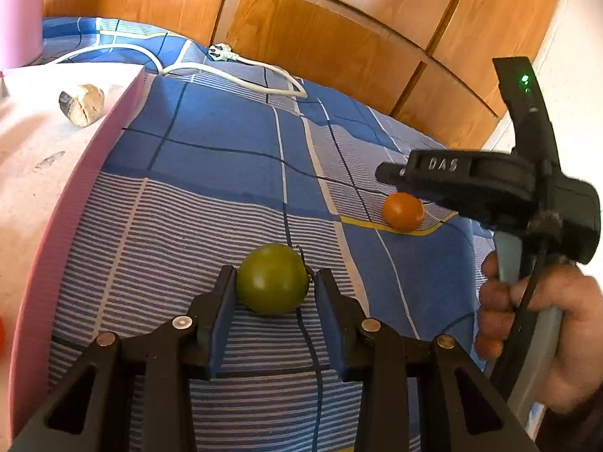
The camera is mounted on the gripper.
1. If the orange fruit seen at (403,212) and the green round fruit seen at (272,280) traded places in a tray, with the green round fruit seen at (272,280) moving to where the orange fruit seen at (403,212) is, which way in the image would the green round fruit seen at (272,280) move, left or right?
Right.
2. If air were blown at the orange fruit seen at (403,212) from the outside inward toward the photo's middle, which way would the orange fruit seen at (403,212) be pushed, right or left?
Left.
